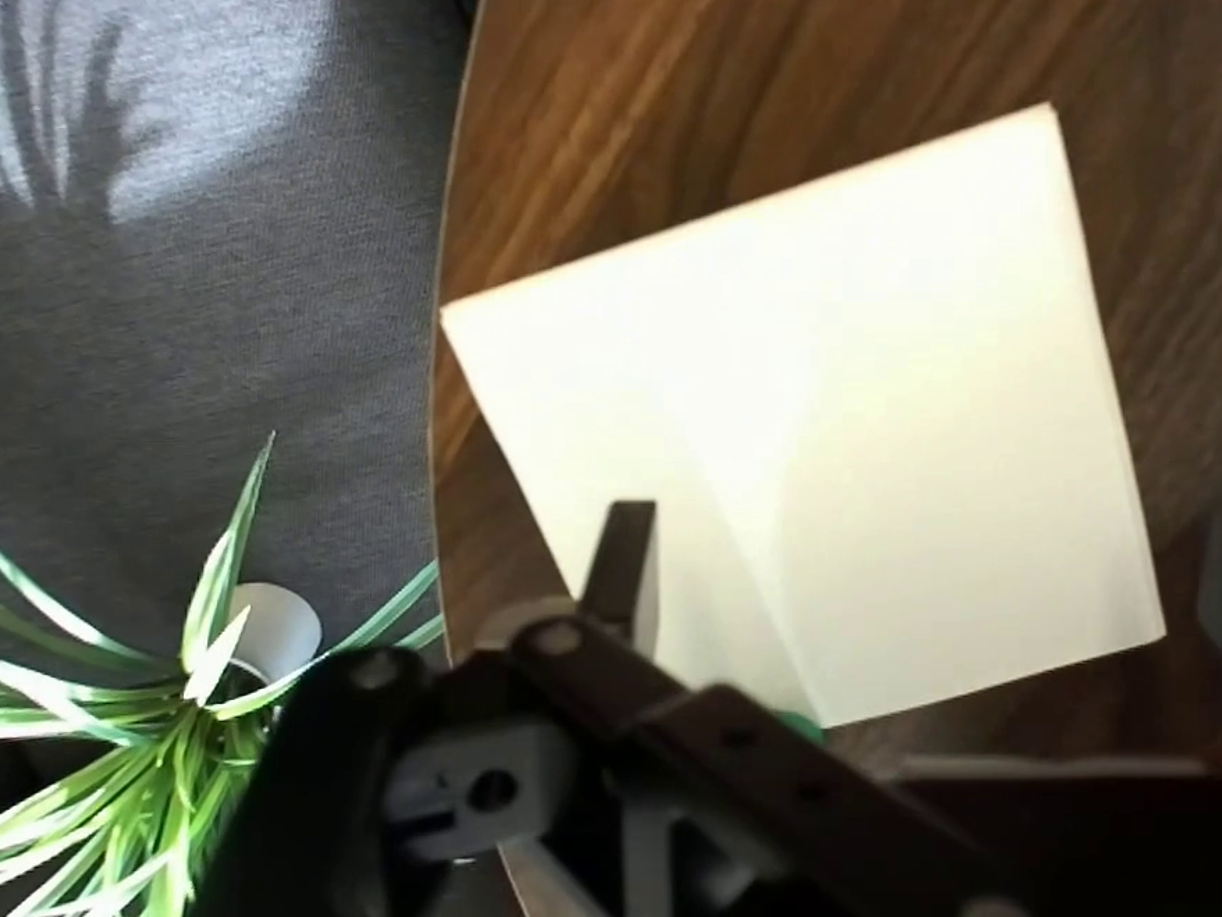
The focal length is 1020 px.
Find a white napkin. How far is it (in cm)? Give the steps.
Position in the image: (807, 370)
Opposite edges: (554, 554), (1110, 368)
Span in the image = √((1110 − 554)² + (554 − 368)²) = 586 px
Actual span ≈ 12.2 cm
Distance = focal length × actual span ÷ span in the image = 1020 × 12.2 ÷ 586 = 21.2 cm
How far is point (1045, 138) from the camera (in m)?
0.188
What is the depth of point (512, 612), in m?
0.226
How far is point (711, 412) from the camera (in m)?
0.209
